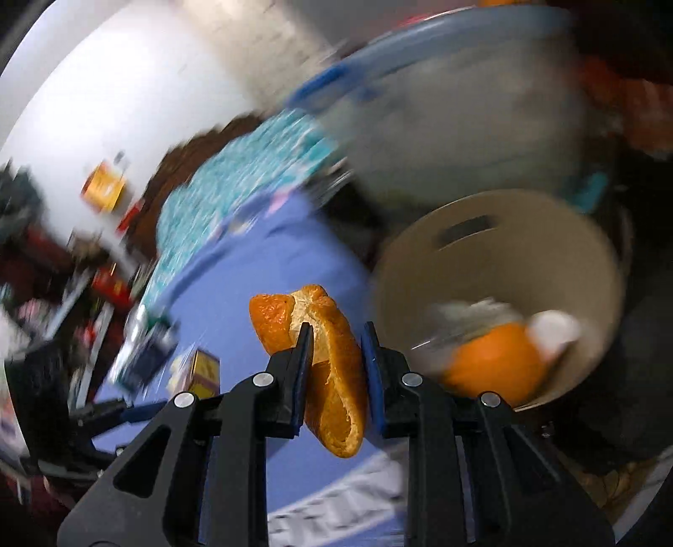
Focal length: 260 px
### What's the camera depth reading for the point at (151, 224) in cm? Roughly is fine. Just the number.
183

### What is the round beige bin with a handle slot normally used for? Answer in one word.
Storage

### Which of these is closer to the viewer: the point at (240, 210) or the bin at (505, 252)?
bin at (505, 252)

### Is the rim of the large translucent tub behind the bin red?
No, the rim of the large translucent tub is blue.

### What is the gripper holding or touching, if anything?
The gripper is holding an irregular orange-brown piece with a pale patch, which looks like bread crust or peel.

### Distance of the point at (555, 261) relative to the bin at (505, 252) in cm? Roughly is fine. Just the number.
7

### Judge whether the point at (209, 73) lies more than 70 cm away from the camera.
yes

